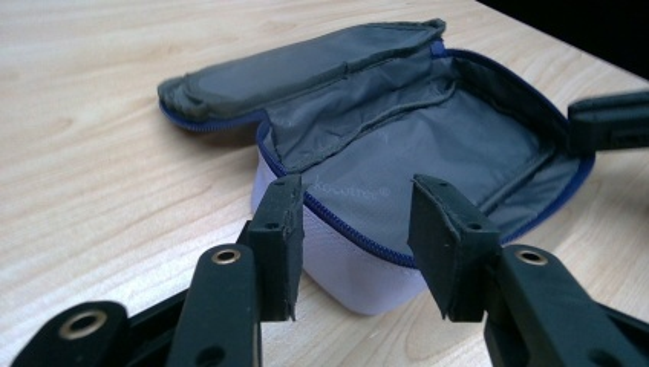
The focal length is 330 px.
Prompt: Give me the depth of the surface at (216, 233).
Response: Approx. 0.169 metres

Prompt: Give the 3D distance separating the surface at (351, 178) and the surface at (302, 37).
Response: Approx. 0.190 metres

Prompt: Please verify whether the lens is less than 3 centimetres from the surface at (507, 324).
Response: No

